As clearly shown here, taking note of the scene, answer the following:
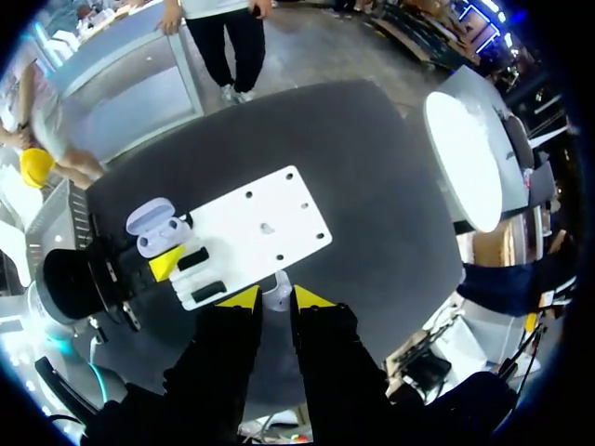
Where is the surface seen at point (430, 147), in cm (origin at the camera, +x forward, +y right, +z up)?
(53.0, 51.7, 25.3)

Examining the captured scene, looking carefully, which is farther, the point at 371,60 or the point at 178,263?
the point at 371,60

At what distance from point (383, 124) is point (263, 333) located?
0.54 meters

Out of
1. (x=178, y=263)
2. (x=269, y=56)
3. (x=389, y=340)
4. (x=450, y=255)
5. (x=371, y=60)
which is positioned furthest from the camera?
(x=371, y=60)

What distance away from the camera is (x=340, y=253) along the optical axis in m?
0.35

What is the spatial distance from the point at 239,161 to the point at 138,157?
0.23m

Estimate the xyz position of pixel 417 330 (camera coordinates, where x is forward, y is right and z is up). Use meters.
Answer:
(0.350, 0.330, -0.282)

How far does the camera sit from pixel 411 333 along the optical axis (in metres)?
0.35

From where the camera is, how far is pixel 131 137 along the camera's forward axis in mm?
955

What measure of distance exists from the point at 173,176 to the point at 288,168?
0.730 ft

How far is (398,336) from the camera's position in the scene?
34.2cm

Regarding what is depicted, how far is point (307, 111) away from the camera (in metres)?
0.39

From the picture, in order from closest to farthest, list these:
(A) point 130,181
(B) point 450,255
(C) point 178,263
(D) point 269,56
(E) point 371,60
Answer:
1. (C) point 178,263
2. (A) point 130,181
3. (B) point 450,255
4. (D) point 269,56
5. (E) point 371,60

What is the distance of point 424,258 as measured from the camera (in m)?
0.37

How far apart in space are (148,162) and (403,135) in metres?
0.61

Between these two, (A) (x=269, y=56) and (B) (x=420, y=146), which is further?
(A) (x=269, y=56)

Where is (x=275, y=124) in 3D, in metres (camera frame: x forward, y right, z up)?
(0.373, -0.021, 0.191)

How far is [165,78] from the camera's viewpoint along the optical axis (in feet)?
2.31

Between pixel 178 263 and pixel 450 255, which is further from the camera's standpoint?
pixel 450 255

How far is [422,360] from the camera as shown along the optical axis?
84.1 cm

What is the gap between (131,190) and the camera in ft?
1.02

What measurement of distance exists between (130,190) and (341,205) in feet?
1.41

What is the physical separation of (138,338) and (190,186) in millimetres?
343
